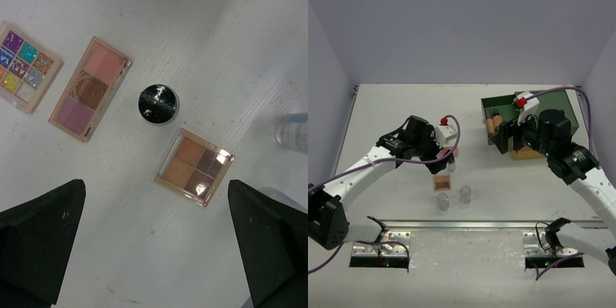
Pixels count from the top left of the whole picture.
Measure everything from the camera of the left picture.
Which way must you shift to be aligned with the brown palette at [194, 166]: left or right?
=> Right
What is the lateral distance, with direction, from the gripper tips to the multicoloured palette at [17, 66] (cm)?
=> Left 15.6 centimetres
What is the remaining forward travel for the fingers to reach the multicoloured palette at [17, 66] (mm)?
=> ~167 millimetres
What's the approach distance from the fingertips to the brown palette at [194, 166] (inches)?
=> ~3.4 inches
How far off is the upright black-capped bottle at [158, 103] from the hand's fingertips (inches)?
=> ~2.7 inches
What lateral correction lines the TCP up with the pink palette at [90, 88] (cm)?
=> Left 7.4 centimetres
